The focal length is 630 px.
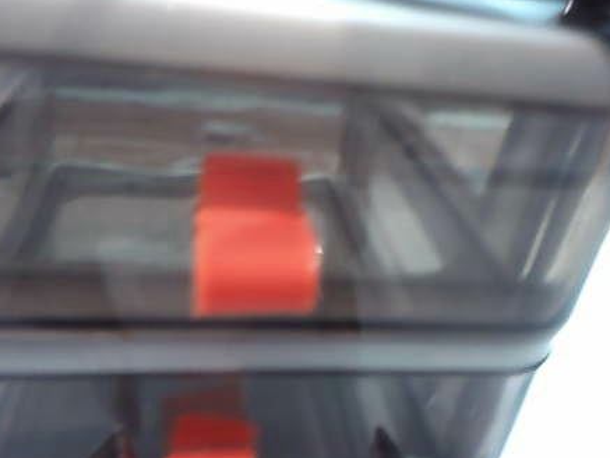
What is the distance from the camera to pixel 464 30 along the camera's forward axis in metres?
0.087

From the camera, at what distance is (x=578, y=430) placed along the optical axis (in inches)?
9.65

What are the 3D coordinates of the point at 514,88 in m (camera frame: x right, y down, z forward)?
(0.031, -0.021, 0.093)

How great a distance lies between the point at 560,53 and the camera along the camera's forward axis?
9.0cm

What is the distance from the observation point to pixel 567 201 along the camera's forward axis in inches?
4.33

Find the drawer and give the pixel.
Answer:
(272, 31)

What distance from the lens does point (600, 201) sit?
0.111 meters

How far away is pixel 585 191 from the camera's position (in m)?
0.109

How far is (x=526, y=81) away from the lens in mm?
93

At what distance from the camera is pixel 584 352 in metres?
0.289

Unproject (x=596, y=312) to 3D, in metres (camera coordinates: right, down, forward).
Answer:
(0.147, 0.042, 0.320)

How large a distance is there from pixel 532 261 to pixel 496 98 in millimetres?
36
